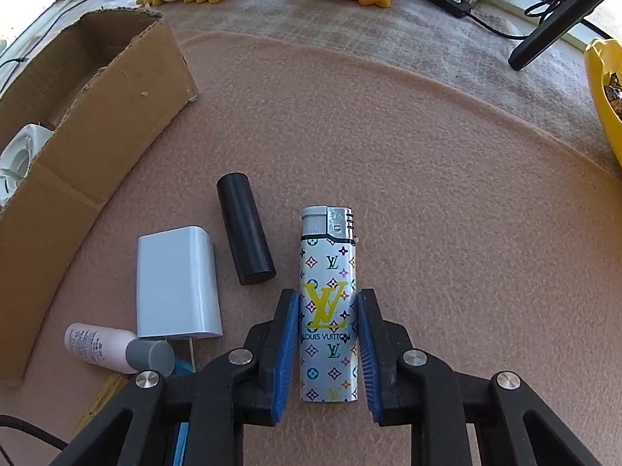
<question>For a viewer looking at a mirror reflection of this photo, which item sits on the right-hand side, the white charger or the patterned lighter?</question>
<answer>the white charger</answer>
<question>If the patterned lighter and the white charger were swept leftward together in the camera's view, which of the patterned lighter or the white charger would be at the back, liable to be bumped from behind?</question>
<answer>the patterned lighter</answer>
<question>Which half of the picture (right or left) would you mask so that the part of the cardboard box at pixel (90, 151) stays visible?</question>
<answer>right</answer>
